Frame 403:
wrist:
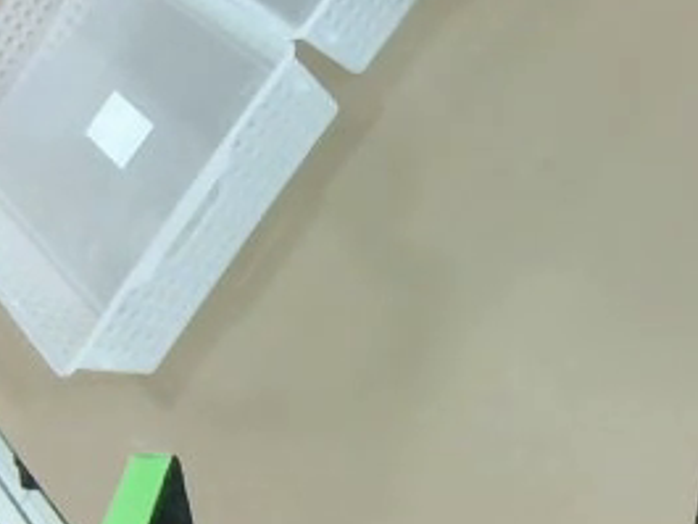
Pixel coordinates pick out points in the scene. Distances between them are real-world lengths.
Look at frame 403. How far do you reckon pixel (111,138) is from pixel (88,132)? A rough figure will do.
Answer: The direct distance between pixel (111,138) and pixel (88,132) works out to 23 millimeters.
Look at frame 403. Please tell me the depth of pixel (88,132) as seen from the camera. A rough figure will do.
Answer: The estimated depth of pixel (88,132) from the camera is 629 millimeters.
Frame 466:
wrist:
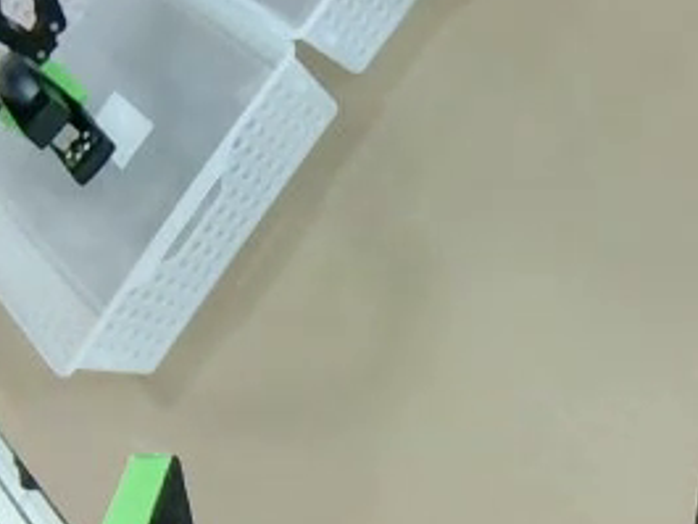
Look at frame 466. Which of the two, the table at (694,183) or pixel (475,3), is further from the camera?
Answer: Of the table at (694,183) and pixel (475,3), the more remote from the camera is pixel (475,3).
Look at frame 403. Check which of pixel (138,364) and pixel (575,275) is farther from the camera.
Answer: Ranking pixel (138,364) and pixel (575,275) by depth, the farther comes out as pixel (138,364).
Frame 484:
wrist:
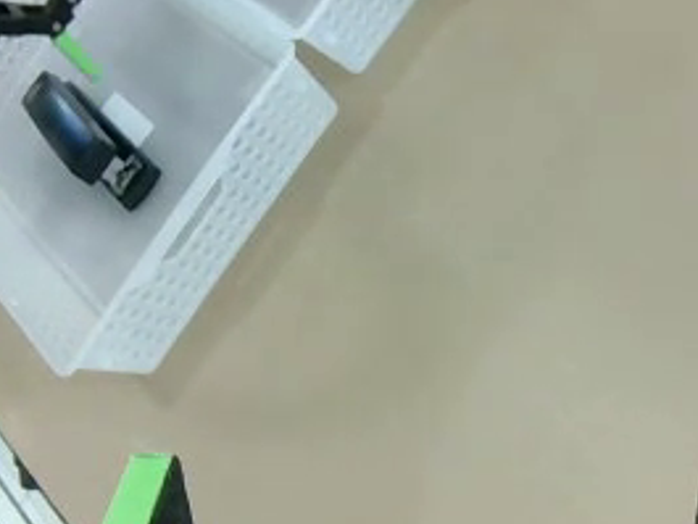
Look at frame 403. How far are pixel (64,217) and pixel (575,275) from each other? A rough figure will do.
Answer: The distance of pixel (64,217) from pixel (575,275) is about 345 millimeters.
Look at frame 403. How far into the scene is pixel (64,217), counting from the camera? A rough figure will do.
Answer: Relative to the camera, pixel (64,217) sits at a depth of 621 millimeters.
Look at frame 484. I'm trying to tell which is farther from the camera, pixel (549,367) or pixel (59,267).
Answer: Given pixel (549,367) and pixel (59,267), the farther one from the lens is pixel (59,267).
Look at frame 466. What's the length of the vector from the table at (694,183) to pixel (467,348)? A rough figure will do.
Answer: A straight line from the table at (694,183) to pixel (467,348) would be 137 millimeters long.
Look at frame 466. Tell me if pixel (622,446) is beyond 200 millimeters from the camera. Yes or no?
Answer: yes
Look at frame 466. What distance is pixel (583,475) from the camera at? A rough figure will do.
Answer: In camera coordinates, pixel (583,475) has a depth of 428 millimeters.
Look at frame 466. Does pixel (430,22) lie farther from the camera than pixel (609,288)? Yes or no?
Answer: yes
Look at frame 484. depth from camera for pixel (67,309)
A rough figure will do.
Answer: The distance from the camera to pixel (67,309) comes out to 562 millimeters.
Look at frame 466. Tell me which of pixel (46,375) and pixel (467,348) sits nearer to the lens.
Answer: Of pixel (467,348) and pixel (46,375), the one nearer the lens is pixel (467,348).
